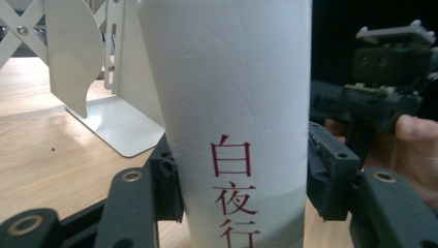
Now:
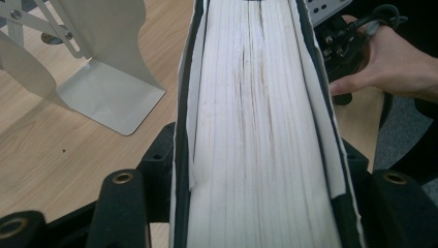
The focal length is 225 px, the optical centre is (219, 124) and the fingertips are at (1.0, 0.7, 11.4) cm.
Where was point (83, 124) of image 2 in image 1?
[85, 135]
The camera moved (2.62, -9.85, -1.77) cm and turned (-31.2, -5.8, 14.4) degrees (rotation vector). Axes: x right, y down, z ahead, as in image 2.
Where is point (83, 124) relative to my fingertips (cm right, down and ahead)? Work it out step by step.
Same point in image 1: (85, 135)
Lens distortion: small
Without the rotation = (85, 135) rotated by (31.2, 5.8, -14.4) degrees = (96, 41)
Shift in y = 41 - 124 = -83 px
Pixels from centre = 41 - 124 = -83 px
Depth = (focal length × move down - pixels from centre × move ahead) / shift = (225 × (-9.85) - (-83) × (-1.77)) / (-83) = (-2216.25 - 146.91) / (-83) = -2363.16 / (-83) = 28.5 cm
Right of the camera ≈ -17.4 cm
Down from the camera ≈ 0.0 cm
From the fingertips = (right, down, depth) - fingertips = (-17.4, 0.0, 28.5) - (1.0, 0.7, 11.4) = (-18.4, -0.7, 17.1) cm
Between the fingers? no
